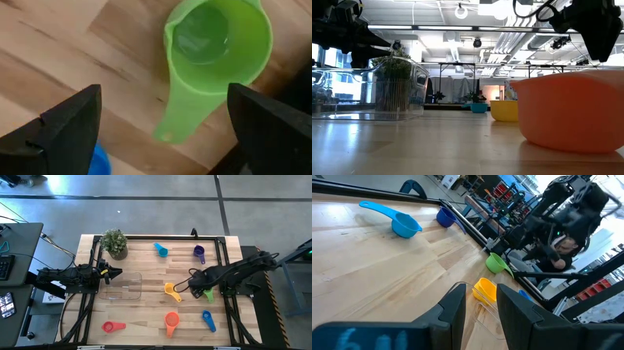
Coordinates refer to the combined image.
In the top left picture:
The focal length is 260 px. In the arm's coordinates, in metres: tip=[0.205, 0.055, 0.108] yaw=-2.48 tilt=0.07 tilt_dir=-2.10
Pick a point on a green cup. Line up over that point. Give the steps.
Green cup: at (217, 46)
Going straight down, the gripper lands at: (146, 24)
Offset right in the image ~ 0.067 m
Offset up in the image ~ -0.020 m
Image right, in the arm's axes = (cos(yaw), sin(yaw)) = (cos(-2.48), sin(-2.48)) = (-0.789, -0.614)
Image up, in the arm's axes = (-sin(yaw), cos(yaw)) = (0.614, -0.789)
Move = offset right * image right + offset up * image up = 0.067 * (-0.789, -0.614) + (-0.020) * (0.614, -0.789) = (-0.065, -0.025) m
Goal = tip + move = (0.205, 0.055) + (-0.065, -0.025) = (0.140, 0.030) m
Distance to move = sqrt((-0.065)**2 + (-0.025)**2) = 0.070 m
Lined up to begin with (within 0.02 m)? 0.070 >= 0.02, so no
